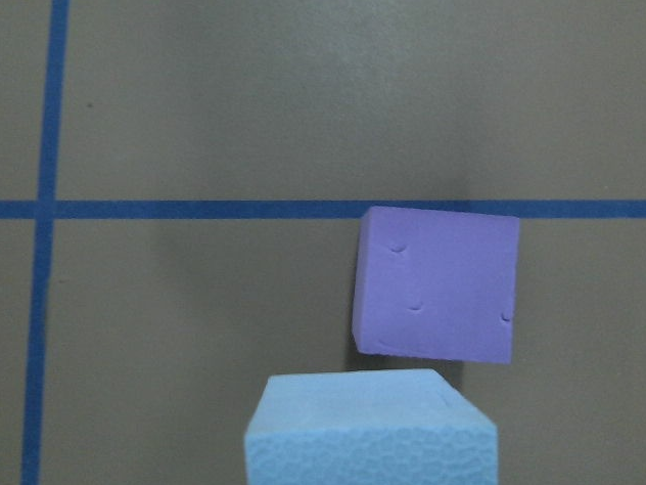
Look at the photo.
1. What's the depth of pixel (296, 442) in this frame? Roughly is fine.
117 mm.
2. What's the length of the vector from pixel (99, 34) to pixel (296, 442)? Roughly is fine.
246 mm.
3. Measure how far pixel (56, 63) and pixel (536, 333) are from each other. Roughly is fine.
297 mm.
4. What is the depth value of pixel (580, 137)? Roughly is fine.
255 mm.
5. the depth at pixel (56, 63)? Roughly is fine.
258 mm.
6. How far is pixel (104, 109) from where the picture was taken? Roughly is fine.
256 mm.
